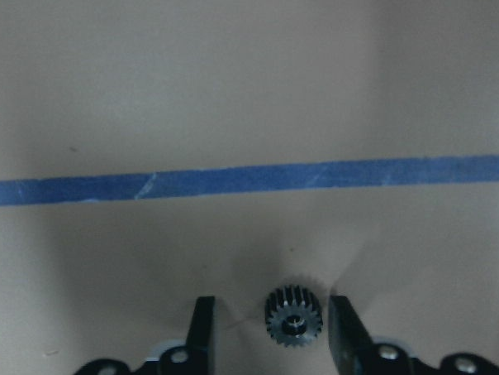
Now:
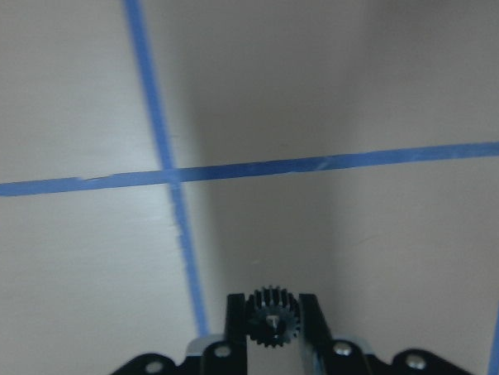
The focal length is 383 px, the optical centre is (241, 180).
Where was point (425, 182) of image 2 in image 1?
[334, 226]
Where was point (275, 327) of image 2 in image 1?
moved
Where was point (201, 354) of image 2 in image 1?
on the gripper
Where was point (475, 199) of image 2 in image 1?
[427, 259]
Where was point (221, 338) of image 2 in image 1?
on the gripper
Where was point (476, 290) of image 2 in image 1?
out of view
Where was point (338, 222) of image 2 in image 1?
[187, 290]
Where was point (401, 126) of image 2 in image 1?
[284, 121]
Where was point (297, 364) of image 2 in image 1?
out of view
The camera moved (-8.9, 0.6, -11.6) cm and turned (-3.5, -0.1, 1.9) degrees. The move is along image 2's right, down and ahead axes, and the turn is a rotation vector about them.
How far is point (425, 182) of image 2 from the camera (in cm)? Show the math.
Same point in image 1: (334, 226)
Lens distortion: small
Corrected for the turn = (334, 226) rotated by (3.5, 0.1, -1.9) degrees = (335, 199)
Disparity in x = 335 - 425 = -90 px
Pixels from centre = 335 - 241 = 94 px
Depth = (focal length · move right - pixels from centre · move ahead) / disparity = (383 · (-8.9) - 94 · (-11.6)) / (-90) = (-3408.7 - (-1090.4)) / (-90) = -2318.3 / (-90) = 25.8 cm
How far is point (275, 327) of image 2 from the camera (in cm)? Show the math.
Same point in image 1: it moved, so can't triangulate
Depth by eye ≈ 14.9 cm
